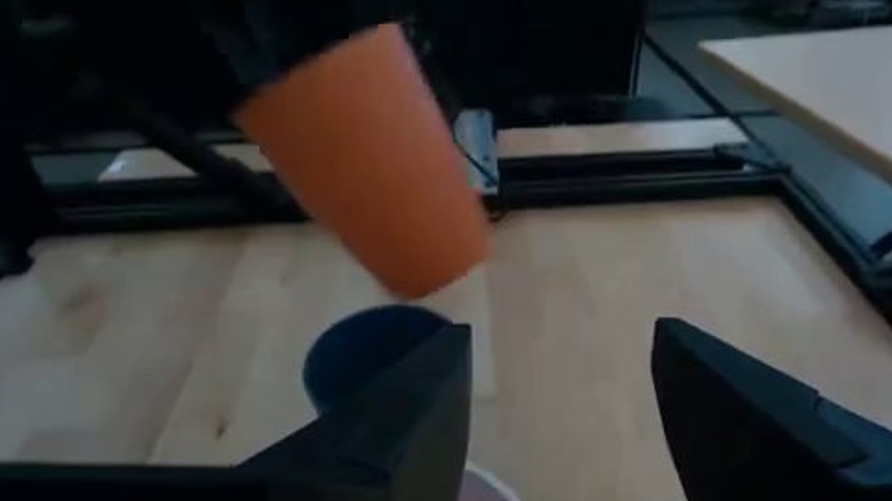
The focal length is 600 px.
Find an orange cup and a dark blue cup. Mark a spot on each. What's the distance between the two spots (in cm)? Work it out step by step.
Orange cup: pixel (345, 127), depth ≈ 22.6 cm
Dark blue cup: pixel (371, 340), depth ≈ 32.3 cm
Gap across the image ≈ 9.7 cm
Depth gap = 32.3 - 22.6 = 9.7 cm
Straight-line distance = sqrt(gap across the image^2 + depth gap^2) = sqrt(9.7^2 + 9.7^2) = 13.7 cm
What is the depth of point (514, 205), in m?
0.599
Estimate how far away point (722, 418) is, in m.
0.077
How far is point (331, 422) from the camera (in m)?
0.068
